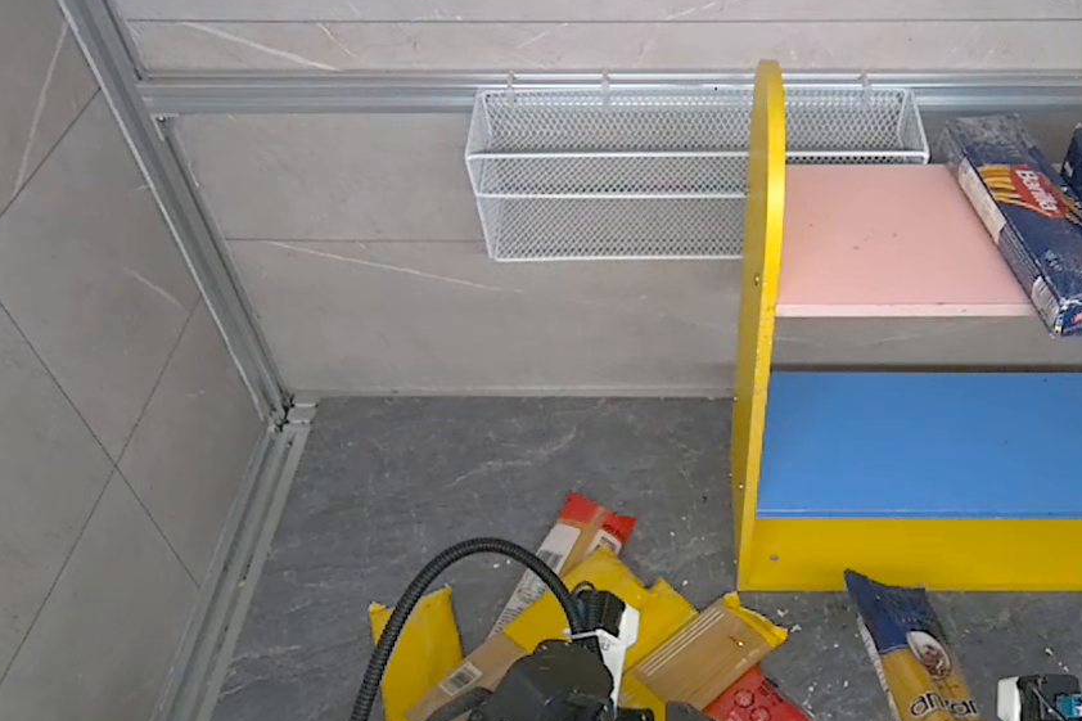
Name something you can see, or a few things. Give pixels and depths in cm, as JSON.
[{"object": "white wire mesh basket", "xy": [620, 186], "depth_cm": 89.8}]
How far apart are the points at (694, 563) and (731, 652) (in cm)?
14.1
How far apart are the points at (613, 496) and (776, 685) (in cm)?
31.3
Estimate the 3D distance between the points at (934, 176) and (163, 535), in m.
0.880
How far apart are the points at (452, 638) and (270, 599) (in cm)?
22.4
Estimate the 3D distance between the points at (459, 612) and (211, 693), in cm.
26.4
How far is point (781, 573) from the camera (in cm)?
104.8
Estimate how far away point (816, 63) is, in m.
0.928
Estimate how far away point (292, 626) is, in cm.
101.6
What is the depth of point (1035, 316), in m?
0.719
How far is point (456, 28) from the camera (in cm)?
89.6
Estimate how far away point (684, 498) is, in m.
1.131
